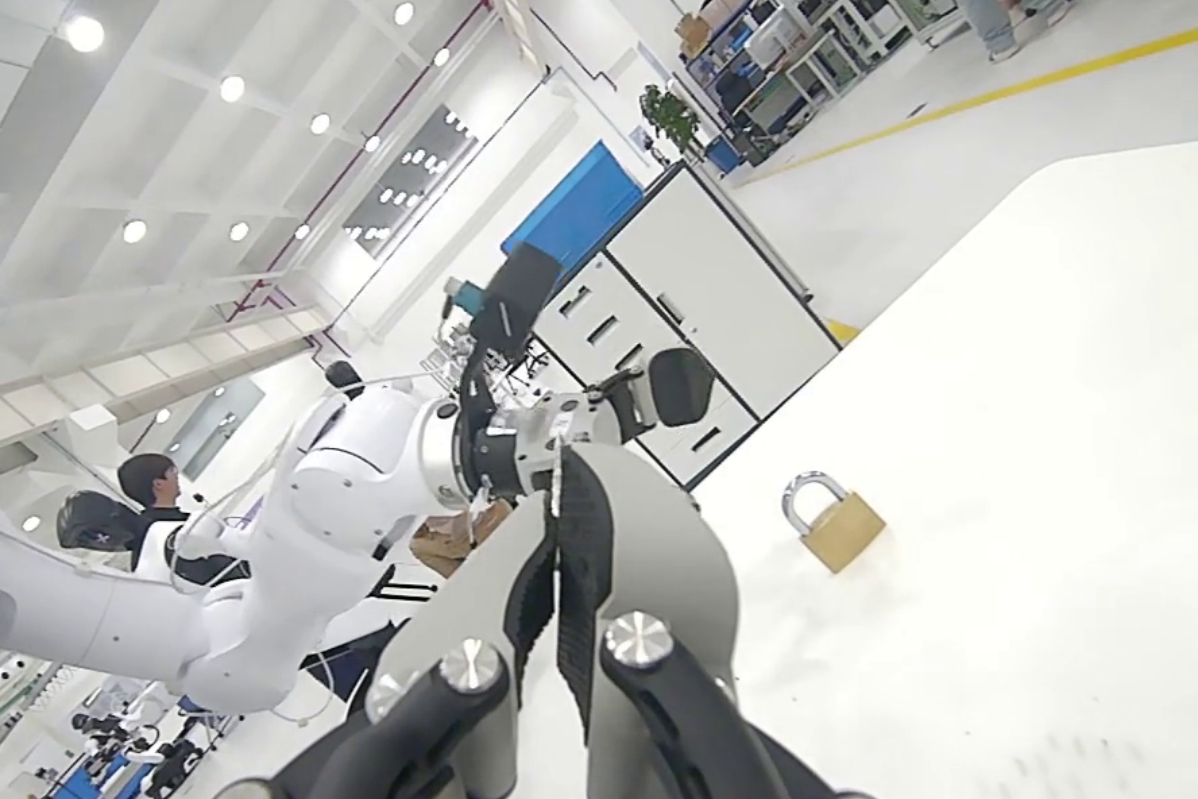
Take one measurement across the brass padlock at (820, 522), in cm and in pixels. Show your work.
True size ≈ 4.1 cm
Edge pixels: (802, 540), (850, 493)
Size in the image = √((850 - 802)² + (540 - 493)²) = 67 px
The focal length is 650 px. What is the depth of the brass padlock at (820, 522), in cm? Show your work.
Distance = focal length × true size / size in the image = 650 × 4.1 / 67 = 39.8 cm
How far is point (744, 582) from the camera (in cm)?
47.7
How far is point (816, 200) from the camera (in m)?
4.324
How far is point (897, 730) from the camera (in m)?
0.292
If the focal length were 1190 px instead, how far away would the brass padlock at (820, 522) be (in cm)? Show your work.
Distance = focal length × true size / size in the image = 1190 × 4.1 / 67 = 72.8 cm
